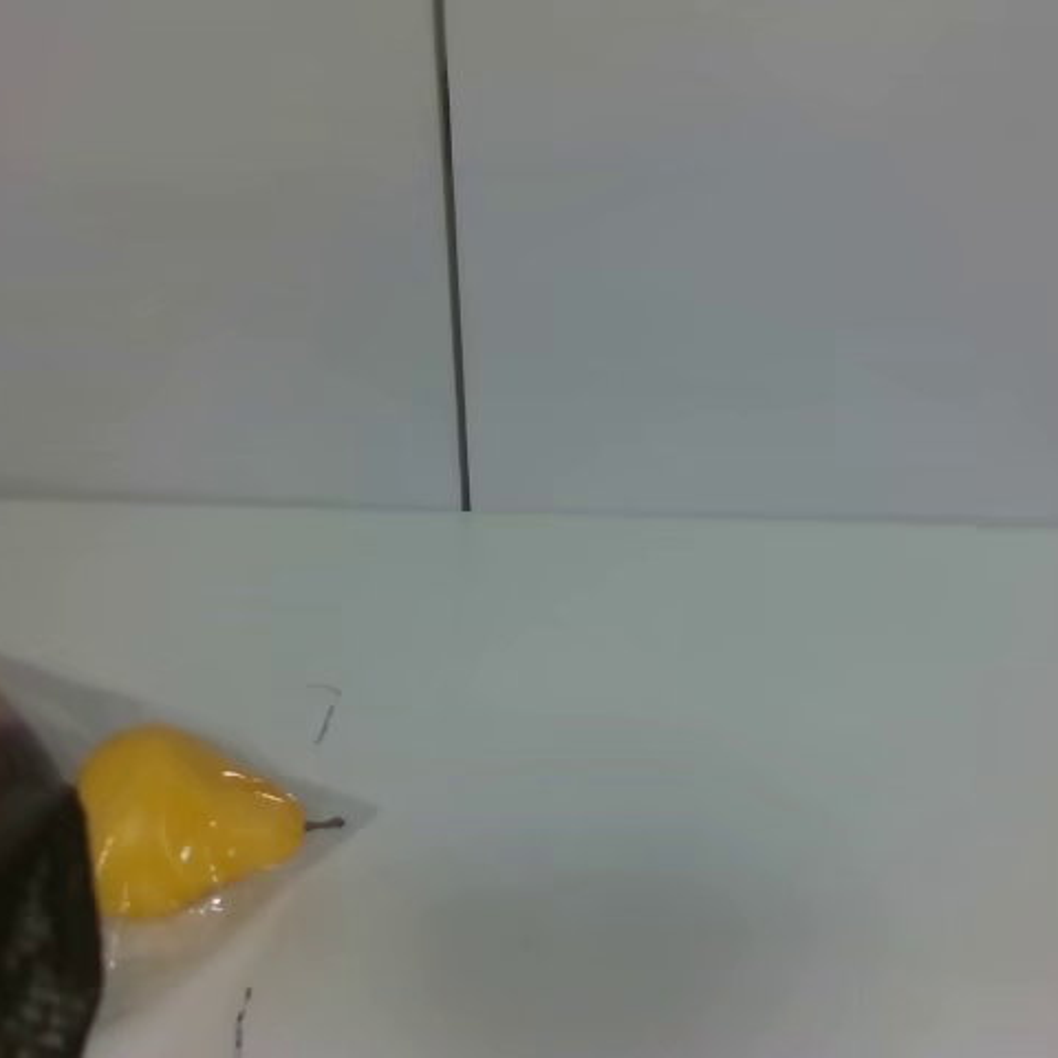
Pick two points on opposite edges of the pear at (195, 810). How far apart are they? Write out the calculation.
Real span ≈ 7.1 cm
Edge pixels: (156, 723), (229, 884)
Apparent span = √((229 - 156)² + (884 - 723)²) = 177 px
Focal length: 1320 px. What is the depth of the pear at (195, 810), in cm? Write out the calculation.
Distance from the camera = focal length × real span / apparent span = 1320 × 7.1 / 177 = 52.9 cm
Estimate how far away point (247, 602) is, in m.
0.701
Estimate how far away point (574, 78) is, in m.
0.632
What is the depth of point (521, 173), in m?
0.659
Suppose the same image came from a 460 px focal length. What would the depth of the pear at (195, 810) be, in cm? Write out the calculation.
Distance from the camera = focal length × real span / apparent span = 460 × 7.1 / 177 = 18.5 cm
